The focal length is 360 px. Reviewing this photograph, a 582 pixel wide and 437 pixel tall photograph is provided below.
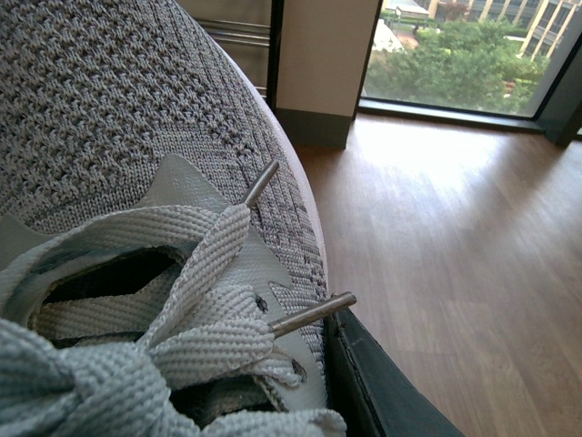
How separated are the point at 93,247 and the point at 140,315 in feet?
0.058

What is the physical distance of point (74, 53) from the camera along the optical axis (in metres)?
0.098

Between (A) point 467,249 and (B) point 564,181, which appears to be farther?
(B) point 564,181

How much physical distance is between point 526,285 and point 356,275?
40.3 cm

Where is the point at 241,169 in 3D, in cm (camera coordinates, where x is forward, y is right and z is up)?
(9.4, -1.3, 1.4)

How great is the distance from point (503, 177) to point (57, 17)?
1.365m

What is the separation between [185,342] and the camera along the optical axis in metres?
0.062

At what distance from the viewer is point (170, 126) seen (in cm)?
9.5

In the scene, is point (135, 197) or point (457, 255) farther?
point (457, 255)

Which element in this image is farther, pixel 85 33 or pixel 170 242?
pixel 85 33

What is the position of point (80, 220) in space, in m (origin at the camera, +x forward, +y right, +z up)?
(0.084, -0.049, 0.000)

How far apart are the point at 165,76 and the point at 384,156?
46.40 inches

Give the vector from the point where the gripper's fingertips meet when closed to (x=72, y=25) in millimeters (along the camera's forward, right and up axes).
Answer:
(0, -69, 78)

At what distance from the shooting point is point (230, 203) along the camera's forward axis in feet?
0.286

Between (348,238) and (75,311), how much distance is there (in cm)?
80.4

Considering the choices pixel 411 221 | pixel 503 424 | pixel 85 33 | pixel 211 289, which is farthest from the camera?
pixel 411 221

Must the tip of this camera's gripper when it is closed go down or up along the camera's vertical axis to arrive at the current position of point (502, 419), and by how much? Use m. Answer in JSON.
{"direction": "down", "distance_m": 0.296}

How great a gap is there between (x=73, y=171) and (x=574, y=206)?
4.611ft

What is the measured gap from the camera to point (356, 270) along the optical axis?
77.9 centimetres

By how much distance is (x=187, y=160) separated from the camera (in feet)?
0.298

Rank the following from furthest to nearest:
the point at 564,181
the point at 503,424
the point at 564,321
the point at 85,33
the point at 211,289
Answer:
the point at 564,181
the point at 564,321
the point at 503,424
the point at 85,33
the point at 211,289

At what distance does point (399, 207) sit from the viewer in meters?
0.985

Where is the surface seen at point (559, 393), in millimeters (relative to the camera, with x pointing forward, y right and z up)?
(631, 472, -301)

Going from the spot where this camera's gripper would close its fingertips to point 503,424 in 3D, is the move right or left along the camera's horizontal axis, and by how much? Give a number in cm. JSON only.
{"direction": "right", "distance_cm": 33.3}

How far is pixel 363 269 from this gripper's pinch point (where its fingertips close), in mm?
704

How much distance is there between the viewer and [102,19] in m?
0.102

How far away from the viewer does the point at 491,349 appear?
2.228ft
